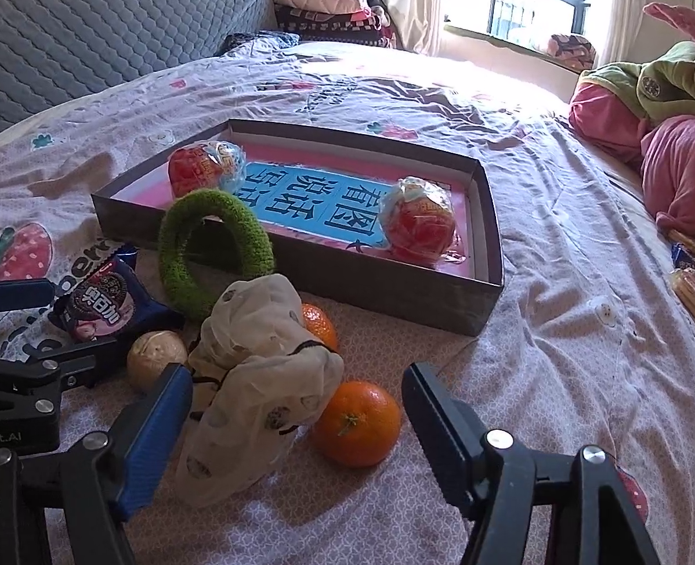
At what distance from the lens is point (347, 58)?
88.2cm

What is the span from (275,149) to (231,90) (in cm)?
27.0

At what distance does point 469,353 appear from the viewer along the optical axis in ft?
0.634

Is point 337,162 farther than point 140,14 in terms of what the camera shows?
No

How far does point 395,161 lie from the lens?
370mm

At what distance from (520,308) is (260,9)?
70.43 inches

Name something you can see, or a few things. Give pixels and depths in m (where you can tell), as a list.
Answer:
- sheer white pouch (256, 385): 0.102 m
- walnut (156, 359): 0.146 m
- green fuzzy ring (216, 254)
- shallow grey box (341, 268): 0.198 m
- blue cookie packet (108, 306): 0.157 m

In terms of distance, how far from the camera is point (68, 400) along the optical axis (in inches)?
5.24

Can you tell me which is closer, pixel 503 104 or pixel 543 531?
pixel 543 531

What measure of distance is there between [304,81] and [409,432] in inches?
27.19

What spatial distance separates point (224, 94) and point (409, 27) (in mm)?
2190

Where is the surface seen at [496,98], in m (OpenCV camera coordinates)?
(0.395, -0.459, 0.768)

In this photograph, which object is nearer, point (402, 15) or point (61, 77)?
point (61, 77)

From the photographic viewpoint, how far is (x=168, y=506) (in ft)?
0.360

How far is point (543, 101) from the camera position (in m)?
0.893

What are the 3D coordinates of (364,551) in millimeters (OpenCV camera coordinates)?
(11, 105, 111)

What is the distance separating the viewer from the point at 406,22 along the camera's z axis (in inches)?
78.61

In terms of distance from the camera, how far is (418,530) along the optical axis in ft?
0.393
